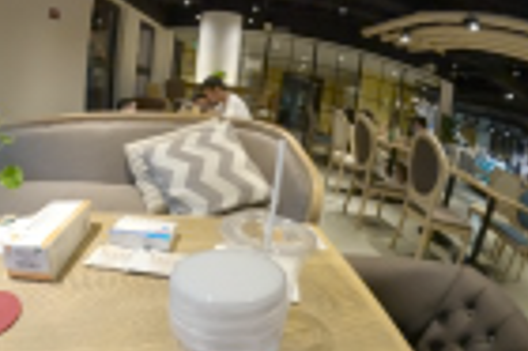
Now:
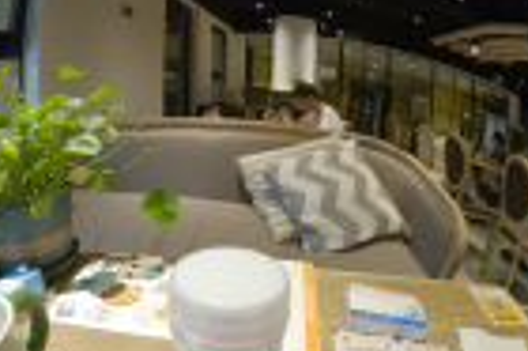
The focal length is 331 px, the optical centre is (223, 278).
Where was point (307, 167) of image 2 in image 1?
[179, 148]
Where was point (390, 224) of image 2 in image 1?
[254, 193]
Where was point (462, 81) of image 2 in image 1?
[391, 69]
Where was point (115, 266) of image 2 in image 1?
out of view
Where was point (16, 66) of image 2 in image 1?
out of view
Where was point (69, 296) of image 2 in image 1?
out of view
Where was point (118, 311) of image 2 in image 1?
out of view
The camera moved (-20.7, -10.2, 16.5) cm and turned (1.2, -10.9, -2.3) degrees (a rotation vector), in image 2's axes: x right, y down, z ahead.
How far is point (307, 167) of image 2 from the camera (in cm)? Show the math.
Match in image 1: (179, 148)
Lens distortion: too large to triangulate
Depth ≈ 105.4 cm
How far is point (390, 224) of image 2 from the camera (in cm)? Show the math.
Match in image 1: (254, 193)
Lens distortion: too large to triangulate
Depth ≈ 100.2 cm
